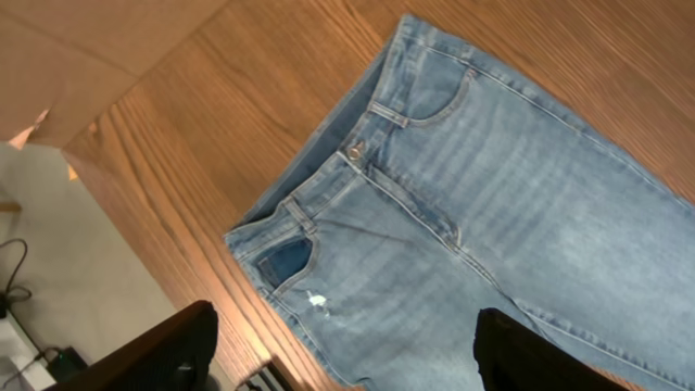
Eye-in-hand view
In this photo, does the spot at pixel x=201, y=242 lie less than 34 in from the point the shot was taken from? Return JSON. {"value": true}
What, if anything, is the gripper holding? Nothing
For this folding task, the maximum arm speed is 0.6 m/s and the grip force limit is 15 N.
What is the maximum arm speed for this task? 0.6 m/s
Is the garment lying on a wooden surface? Yes, it is.
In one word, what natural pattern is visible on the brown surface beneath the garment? Grain
